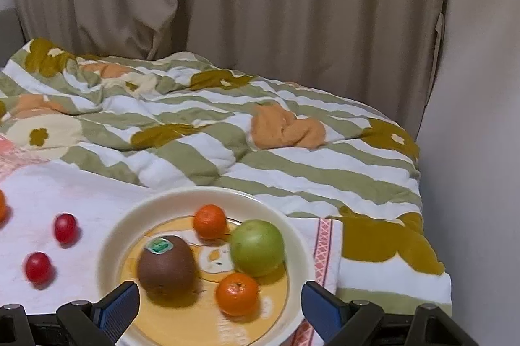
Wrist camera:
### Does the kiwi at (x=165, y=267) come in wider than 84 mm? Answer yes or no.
no

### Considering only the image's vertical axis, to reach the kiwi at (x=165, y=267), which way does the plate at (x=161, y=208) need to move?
down

